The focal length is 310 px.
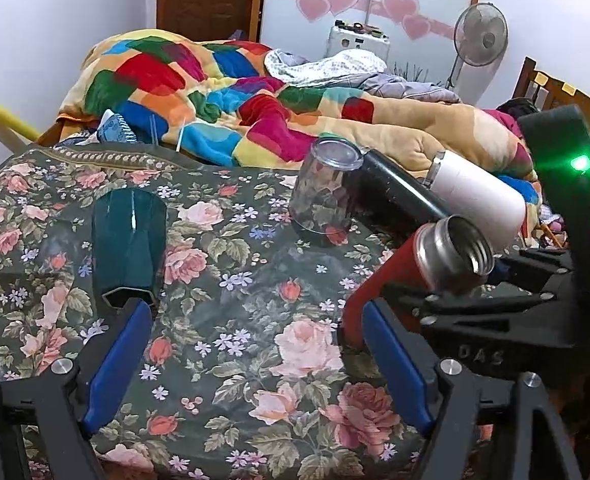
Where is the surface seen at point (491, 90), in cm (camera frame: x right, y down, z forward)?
(134.8, -94.7, 161.5)

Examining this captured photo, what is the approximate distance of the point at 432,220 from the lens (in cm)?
30.4

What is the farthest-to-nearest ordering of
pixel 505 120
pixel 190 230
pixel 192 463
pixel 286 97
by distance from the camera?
pixel 505 120, pixel 286 97, pixel 190 230, pixel 192 463

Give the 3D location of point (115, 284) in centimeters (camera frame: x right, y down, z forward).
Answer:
(-13.3, 3.6, 20.6)

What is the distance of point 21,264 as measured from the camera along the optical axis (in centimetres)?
26.2

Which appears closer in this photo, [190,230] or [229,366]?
[229,366]

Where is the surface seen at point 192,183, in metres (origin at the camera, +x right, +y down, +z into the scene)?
(-0.125, -0.070, 0.369)

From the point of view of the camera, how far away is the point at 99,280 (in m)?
0.211

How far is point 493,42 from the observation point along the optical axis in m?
1.314

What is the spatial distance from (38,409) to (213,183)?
0.345m

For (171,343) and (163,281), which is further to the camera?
(163,281)

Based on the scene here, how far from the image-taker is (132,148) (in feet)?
1.684

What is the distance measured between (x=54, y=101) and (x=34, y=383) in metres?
1.833

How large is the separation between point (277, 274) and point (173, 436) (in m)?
0.172

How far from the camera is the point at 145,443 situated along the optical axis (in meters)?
0.173

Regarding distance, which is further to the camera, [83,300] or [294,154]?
[294,154]

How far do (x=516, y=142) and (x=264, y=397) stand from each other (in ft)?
2.889

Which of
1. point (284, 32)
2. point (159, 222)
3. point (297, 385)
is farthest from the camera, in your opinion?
point (284, 32)

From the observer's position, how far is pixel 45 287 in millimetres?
260

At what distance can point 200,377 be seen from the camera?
0.219 metres

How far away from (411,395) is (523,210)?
353 mm

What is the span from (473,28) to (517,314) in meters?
1.937

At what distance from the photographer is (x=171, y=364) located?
22.0 centimetres
